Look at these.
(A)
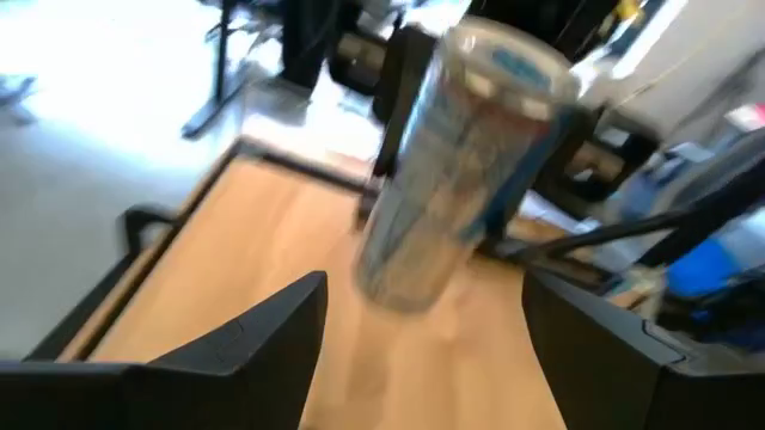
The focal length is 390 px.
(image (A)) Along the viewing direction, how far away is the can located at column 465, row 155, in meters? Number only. 0.129
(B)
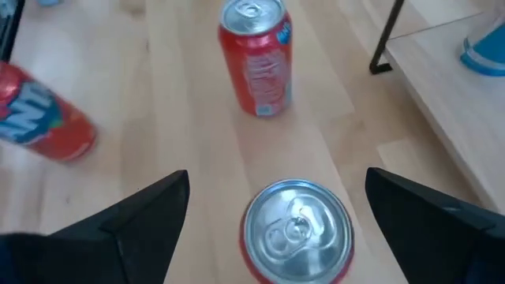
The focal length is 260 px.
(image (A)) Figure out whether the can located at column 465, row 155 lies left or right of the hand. right
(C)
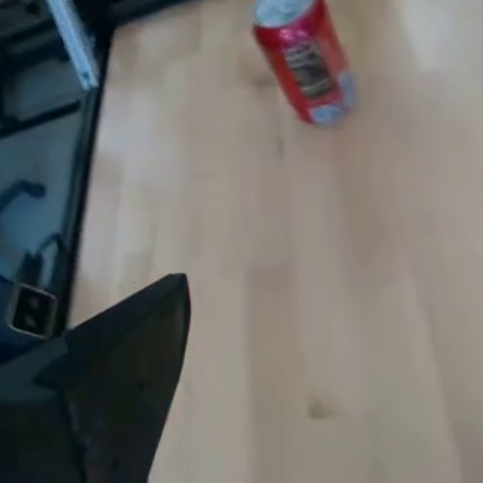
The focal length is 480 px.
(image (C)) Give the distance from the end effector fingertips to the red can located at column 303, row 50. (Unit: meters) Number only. 0.317
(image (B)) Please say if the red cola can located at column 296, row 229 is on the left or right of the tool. right
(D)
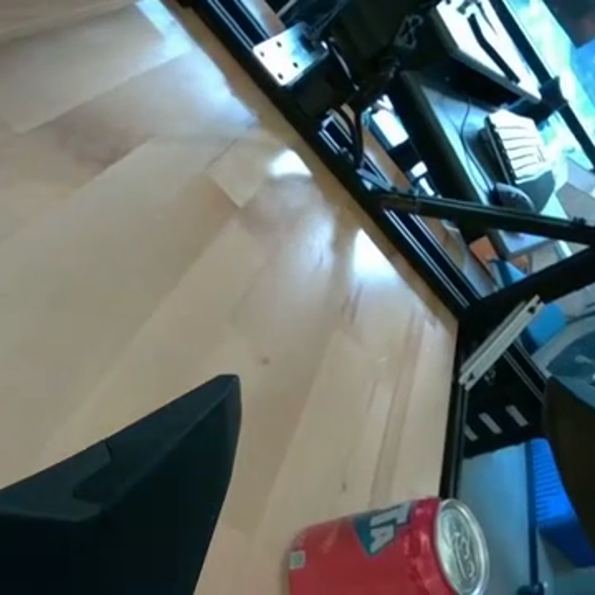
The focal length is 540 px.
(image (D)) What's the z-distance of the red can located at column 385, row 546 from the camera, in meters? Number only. 0.308
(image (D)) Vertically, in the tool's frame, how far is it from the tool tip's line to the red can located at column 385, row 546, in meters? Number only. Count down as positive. 0.182
